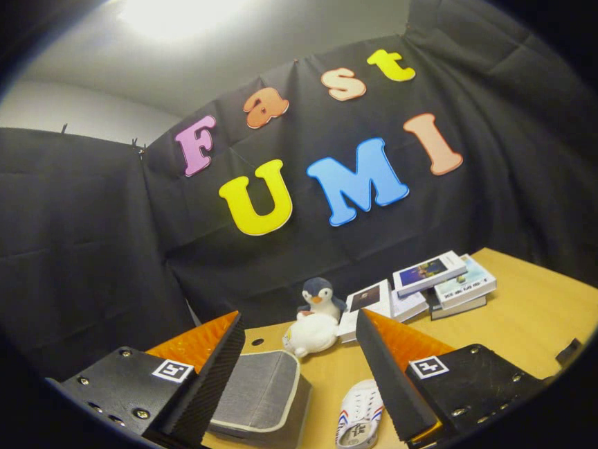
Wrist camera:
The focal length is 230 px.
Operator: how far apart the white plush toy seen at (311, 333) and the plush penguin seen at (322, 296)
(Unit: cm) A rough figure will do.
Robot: My estimate is 16 centimetres.
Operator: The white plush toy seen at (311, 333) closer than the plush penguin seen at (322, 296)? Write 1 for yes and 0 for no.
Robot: 1
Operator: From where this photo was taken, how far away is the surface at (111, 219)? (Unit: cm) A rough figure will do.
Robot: About 89 centimetres.
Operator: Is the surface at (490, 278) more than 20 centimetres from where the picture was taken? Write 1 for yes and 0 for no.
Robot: 1
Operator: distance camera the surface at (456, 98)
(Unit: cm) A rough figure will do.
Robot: 69 centimetres or so.
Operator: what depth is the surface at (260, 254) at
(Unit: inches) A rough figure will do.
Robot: About 42 inches.
